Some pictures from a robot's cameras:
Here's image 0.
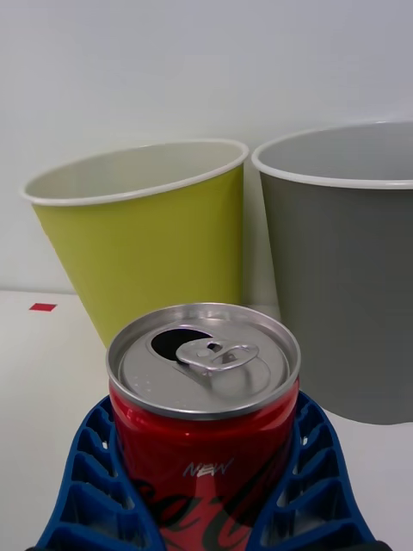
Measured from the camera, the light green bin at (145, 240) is 25 centimetres away.
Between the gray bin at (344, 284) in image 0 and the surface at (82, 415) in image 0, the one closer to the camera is the gray bin at (344, 284) in image 0.
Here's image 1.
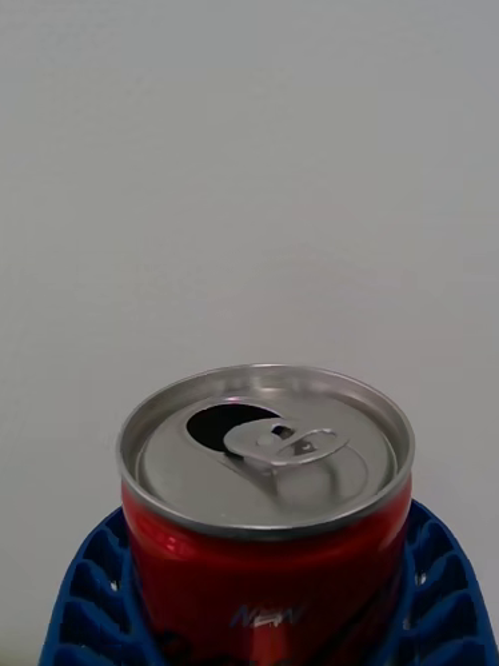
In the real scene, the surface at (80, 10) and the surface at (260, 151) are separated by 7 centimetres, point to point.
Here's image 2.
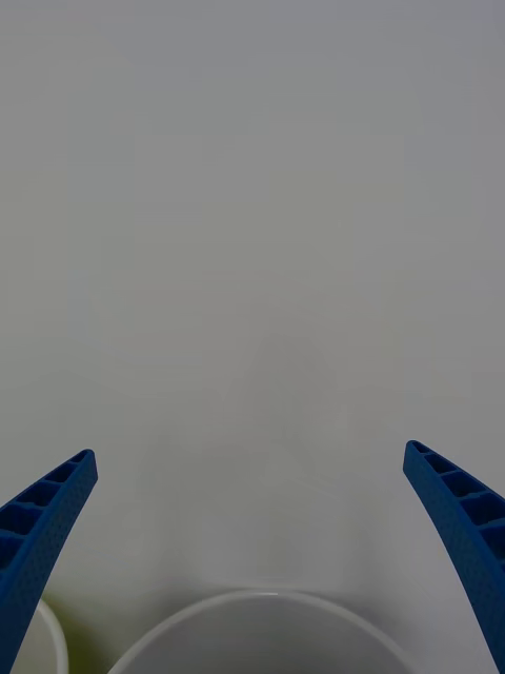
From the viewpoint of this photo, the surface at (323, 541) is 28 centimetres away.
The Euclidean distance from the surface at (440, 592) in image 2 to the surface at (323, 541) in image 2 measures 9 centimetres.
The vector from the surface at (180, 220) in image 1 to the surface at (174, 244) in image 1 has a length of 1 centimetre.
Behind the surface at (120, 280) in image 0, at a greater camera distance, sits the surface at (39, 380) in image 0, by 14 centimetres.
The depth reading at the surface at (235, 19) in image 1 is 17 centimetres.
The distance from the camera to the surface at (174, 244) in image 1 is 19 centimetres.
